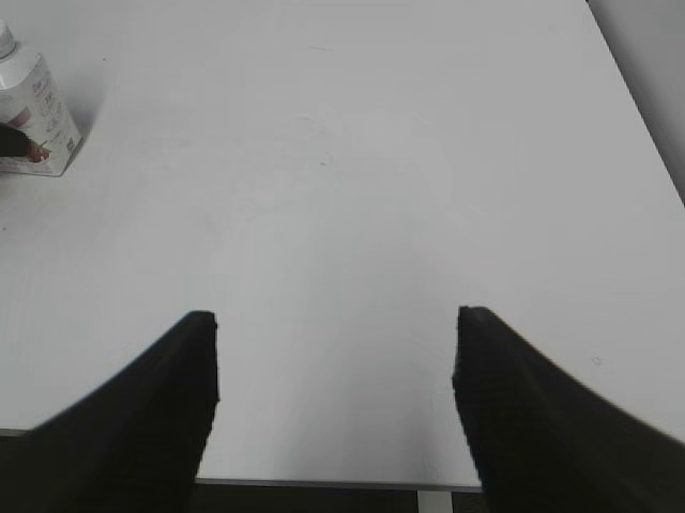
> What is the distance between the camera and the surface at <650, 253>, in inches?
16.8in.
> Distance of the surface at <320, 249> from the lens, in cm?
41.6cm.
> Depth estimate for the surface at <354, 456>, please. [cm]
32.3cm.
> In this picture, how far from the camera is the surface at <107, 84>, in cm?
52.8cm.
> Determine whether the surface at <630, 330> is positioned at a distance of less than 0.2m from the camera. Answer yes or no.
No.
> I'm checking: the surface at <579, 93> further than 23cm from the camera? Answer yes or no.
Yes.
